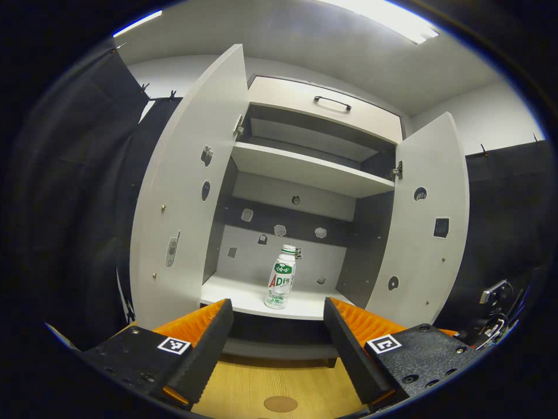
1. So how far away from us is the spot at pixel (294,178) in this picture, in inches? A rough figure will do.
25 inches
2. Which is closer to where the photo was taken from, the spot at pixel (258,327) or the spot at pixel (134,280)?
The spot at pixel (134,280)
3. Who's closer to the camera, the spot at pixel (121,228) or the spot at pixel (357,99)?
The spot at pixel (357,99)
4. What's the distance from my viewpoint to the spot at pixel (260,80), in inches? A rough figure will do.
18 inches
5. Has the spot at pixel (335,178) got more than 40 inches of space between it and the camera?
Nope
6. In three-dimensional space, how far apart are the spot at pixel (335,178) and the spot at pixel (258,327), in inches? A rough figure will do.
25 inches
